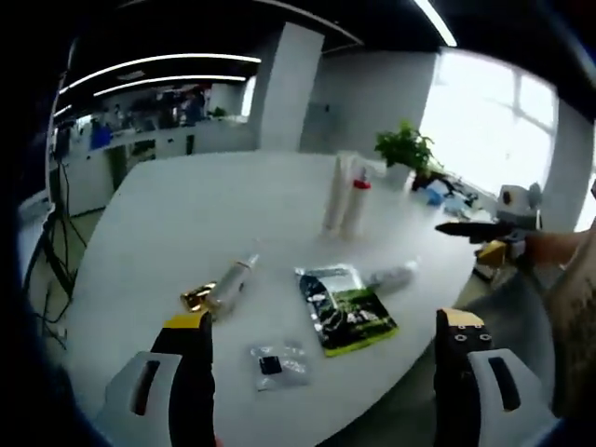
From the lens, the gold cap near (196, 298) is about 8.9 in away.
The camera is separated from the white table near (205, 214) by 16.0 in.
Of the spot at pixel (214, 75) and the white tube near (337, 191), nearest the camera position is the white tube near (337, 191).
The camera is separated from the green-and-black sachet near (346, 309) by 10.6 in.
From the red cap near (361, 185) to the green-and-black sachet near (346, 309) it is 9.7 in.
